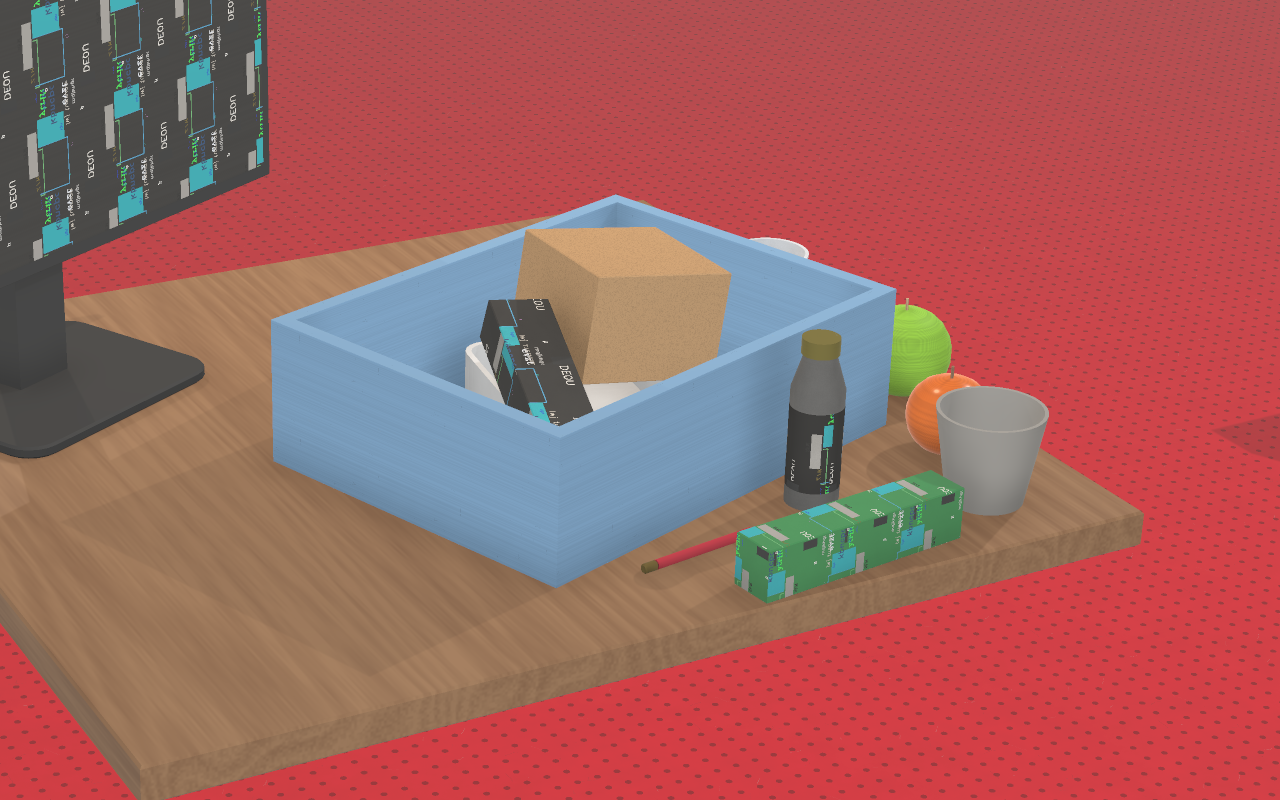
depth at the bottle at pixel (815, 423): 7.2ft
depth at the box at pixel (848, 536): 6.9ft
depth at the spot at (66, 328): 8.1ft
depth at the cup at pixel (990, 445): 7.2ft
